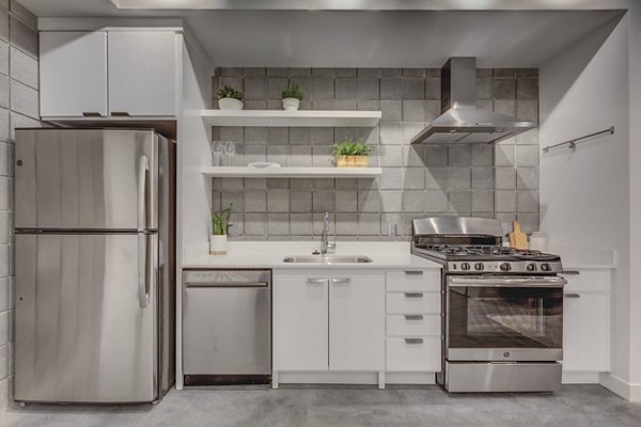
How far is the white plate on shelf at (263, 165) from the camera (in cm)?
290.0
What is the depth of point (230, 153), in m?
2.996
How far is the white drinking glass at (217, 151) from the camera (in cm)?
299.6
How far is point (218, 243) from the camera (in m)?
2.961
